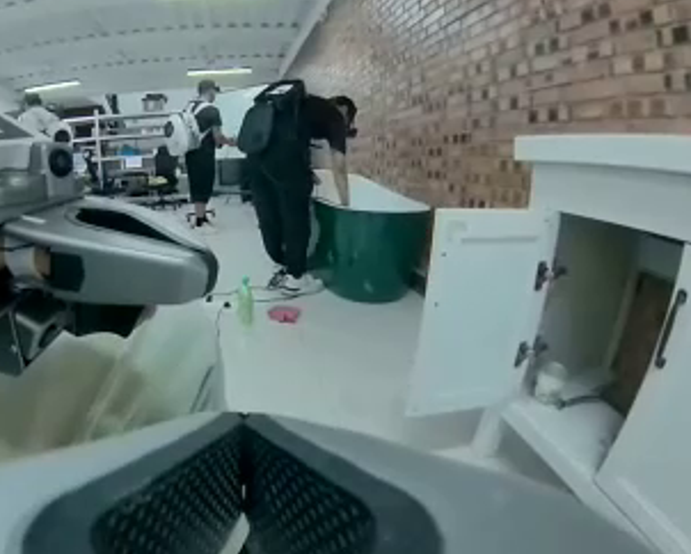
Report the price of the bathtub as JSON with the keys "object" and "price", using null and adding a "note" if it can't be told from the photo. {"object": "bathtub", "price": null, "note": "The price can't be told from the photo."}
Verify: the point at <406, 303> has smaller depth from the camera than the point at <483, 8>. no
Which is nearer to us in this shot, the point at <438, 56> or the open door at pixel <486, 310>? the open door at pixel <486, 310>
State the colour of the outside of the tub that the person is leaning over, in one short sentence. The outside of the tub is dark green.
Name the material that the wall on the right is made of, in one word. Brick
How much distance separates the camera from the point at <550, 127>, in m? 1.17 meters
